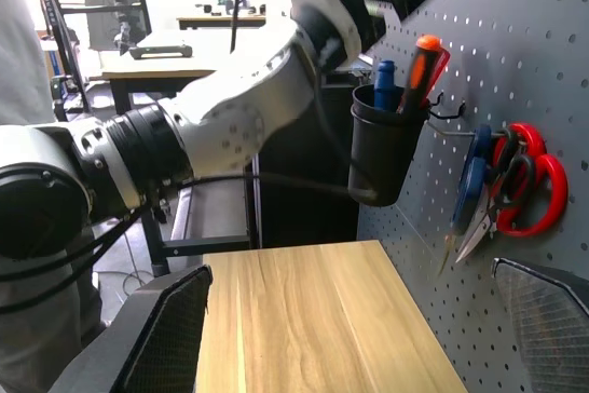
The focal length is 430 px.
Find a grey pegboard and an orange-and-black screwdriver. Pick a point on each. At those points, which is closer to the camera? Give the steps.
Grey pegboard: at (559, 55), depth ≈ 28.3 cm
Orange-and-black screwdriver: at (429, 58), depth ≈ 37.1 cm
Depths: 28.3 < 37.1
Closer: grey pegboard
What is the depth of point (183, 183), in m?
0.30
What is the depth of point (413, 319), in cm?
54.2
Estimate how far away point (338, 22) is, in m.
0.29
